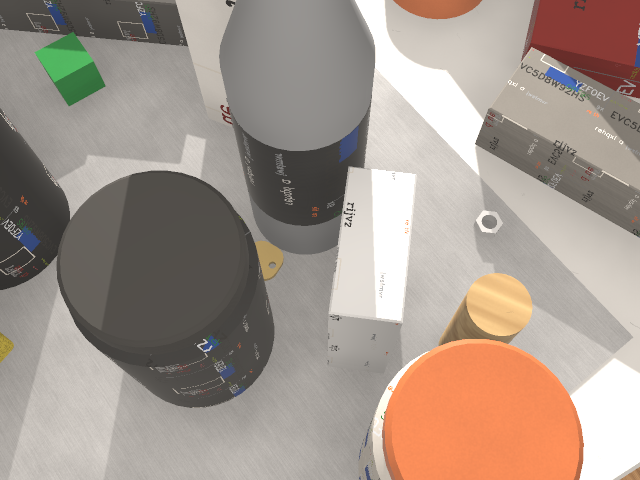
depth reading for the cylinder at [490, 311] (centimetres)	29.6
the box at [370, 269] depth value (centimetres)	28.5
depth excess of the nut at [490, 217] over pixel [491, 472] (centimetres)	17.7
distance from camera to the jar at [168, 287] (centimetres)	25.7
